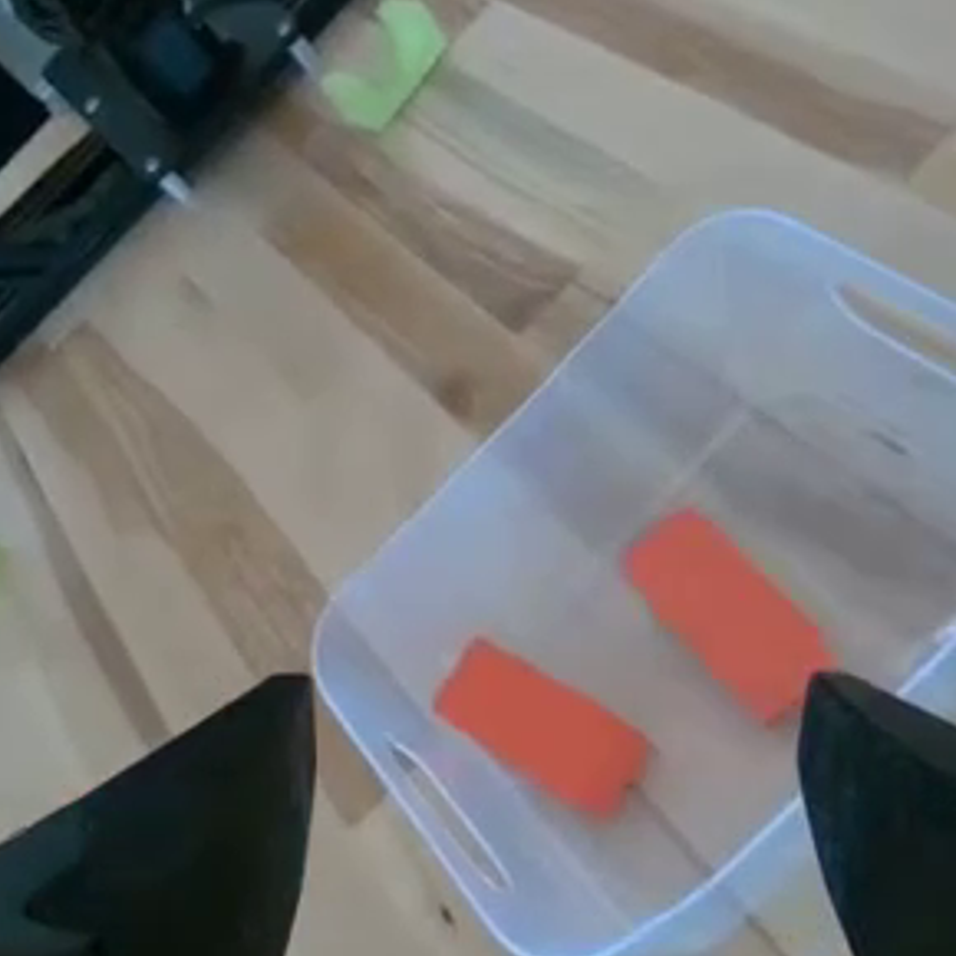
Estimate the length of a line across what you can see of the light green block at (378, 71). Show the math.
Physical span: about 7.4 cm
Opposite edges: (342, 119), (427, 10)
Span in the image = sqrt((427 - 342)^2 + (119 - 10)^2) = 138 px
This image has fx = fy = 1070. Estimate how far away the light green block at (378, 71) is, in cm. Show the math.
Depth = focal length * physical span / span in the image = 1070 * 7.4 / 138 = 57.4 cm
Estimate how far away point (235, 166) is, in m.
0.612
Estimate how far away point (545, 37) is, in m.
0.529
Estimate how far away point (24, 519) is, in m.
0.566
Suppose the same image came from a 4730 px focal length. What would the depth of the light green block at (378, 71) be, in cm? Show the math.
Depth = focal length * physical span / span in the image = 4730 * 7.4 / 138 = 253.6 cm
